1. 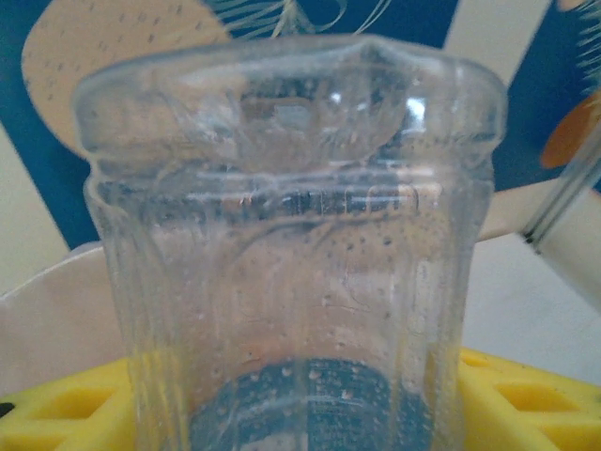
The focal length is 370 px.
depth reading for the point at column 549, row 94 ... 50.6 cm
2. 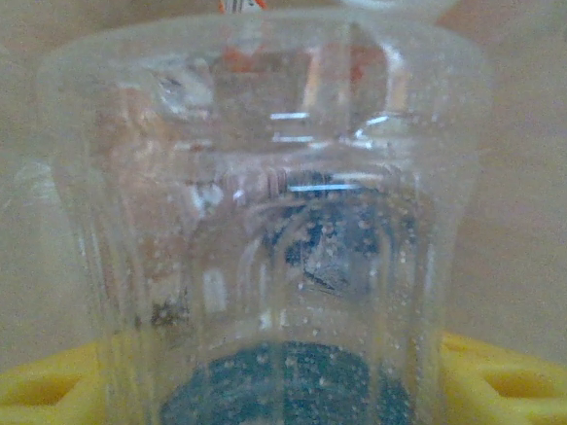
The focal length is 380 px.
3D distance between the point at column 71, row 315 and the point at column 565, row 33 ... 36.2 cm
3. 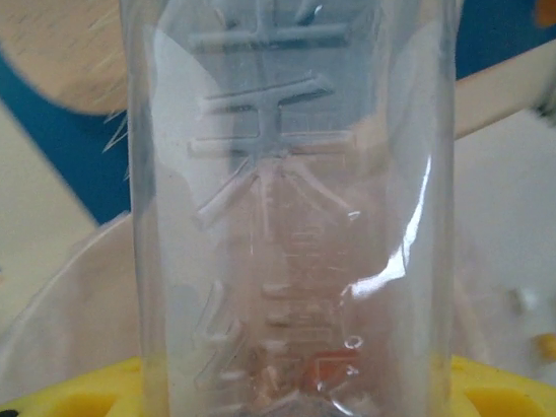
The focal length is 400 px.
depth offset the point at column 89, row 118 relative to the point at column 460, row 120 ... -27.4 cm
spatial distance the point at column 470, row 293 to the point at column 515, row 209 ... 17.4 cm
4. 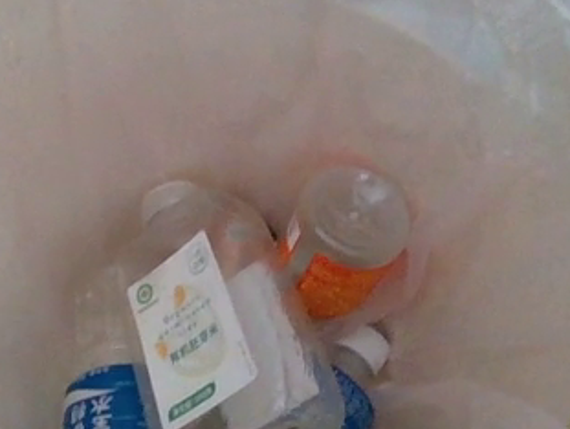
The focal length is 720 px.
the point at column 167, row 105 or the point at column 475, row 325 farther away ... the point at column 167, row 105
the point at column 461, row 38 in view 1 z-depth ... 39.1 cm
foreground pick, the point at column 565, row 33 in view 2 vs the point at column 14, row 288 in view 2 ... the point at column 14, row 288 in view 2
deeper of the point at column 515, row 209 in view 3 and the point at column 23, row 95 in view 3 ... the point at column 515, row 209 in view 3
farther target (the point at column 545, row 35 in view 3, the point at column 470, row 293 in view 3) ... the point at column 545, row 35 in view 3
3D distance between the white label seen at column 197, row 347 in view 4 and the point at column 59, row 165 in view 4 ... 11.5 cm
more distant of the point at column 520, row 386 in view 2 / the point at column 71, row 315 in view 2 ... the point at column 71, row 315 in view 2
